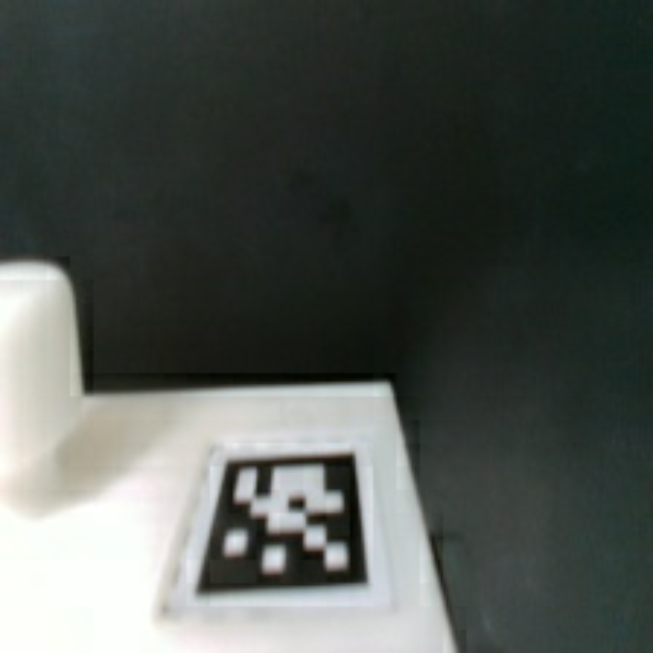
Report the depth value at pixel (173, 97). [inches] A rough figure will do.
Its depth is about 4 in.
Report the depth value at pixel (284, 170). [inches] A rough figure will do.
Its depth is about 4 in.
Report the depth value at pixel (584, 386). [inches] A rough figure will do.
Its depth is about 4 in.
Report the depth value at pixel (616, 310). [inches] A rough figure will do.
Its depth is about 4 in.
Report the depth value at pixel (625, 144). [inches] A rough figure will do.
Its depth is about 4 in.
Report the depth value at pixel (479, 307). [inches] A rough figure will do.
Its depth is about 4 in.
